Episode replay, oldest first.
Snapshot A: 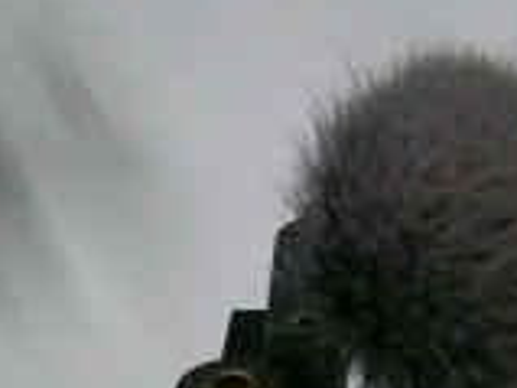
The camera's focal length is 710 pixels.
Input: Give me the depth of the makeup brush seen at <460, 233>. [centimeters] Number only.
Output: 6.5
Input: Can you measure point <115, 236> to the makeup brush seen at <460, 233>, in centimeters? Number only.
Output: 31.1
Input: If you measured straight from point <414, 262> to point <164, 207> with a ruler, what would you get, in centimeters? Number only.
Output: 30.4
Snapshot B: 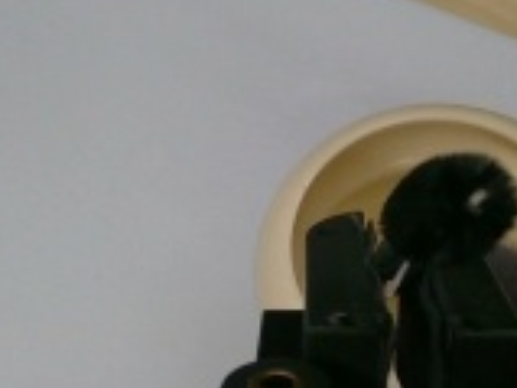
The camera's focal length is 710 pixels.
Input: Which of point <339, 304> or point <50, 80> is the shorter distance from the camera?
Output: point <339, 304>
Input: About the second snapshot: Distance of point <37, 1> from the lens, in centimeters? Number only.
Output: 41.7
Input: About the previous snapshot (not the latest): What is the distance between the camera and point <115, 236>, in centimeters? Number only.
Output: 36.2
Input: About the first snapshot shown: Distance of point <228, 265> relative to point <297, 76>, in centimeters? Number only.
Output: 11.6
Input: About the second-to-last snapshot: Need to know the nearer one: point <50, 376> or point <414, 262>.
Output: point <414, 262>
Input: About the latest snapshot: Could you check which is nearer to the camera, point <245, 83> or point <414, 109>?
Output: point <414, 109>
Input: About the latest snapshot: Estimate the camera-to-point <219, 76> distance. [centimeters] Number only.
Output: 35.7
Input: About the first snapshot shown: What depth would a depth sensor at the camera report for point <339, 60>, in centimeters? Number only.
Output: 38.5
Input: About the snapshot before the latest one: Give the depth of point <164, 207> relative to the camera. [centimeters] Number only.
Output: 36.4
